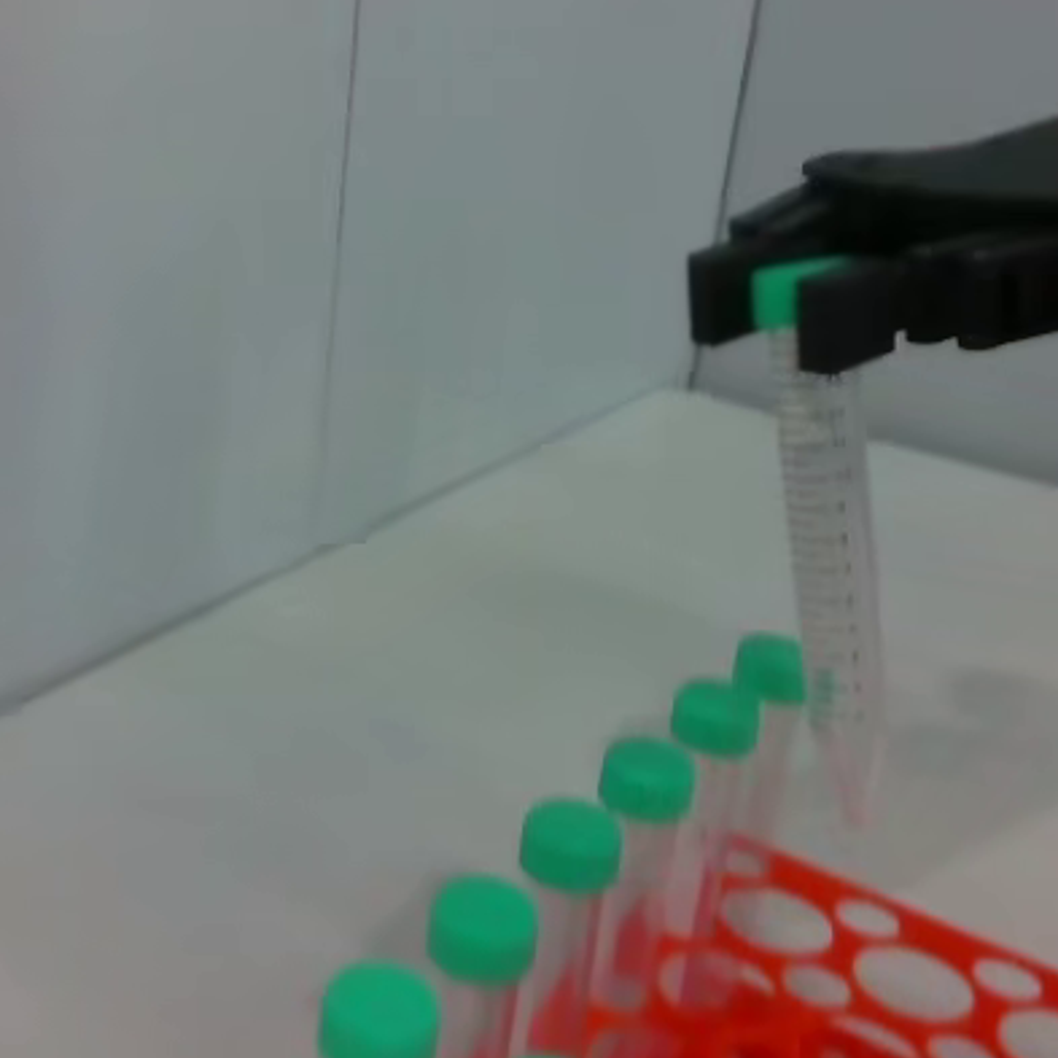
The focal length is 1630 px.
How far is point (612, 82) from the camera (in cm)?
80.6
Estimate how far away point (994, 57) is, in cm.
85.9
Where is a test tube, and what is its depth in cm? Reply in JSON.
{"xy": [380, 1005], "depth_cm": 28.1}
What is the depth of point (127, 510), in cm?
60.7
